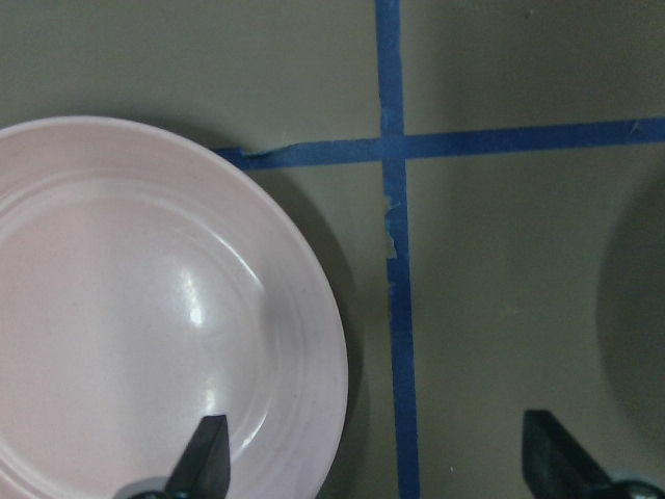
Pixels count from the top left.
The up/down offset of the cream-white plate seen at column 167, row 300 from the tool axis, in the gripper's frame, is 2.9 centimetres up.
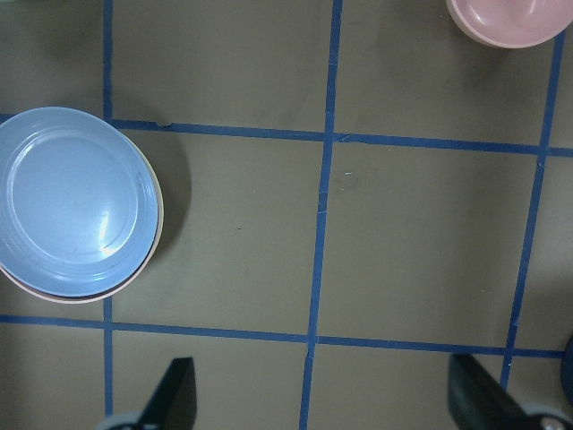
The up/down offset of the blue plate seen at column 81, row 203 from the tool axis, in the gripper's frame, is 3.6 centimetres up.
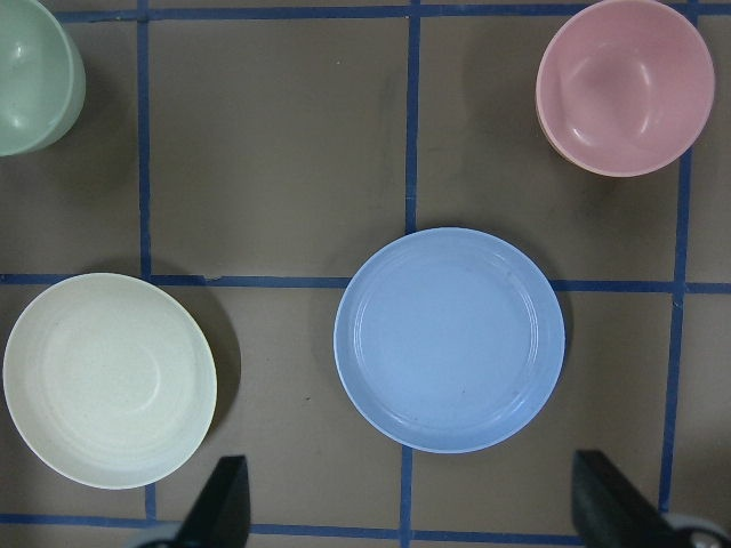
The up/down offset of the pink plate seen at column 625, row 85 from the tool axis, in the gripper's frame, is 18.6 centimetres up.
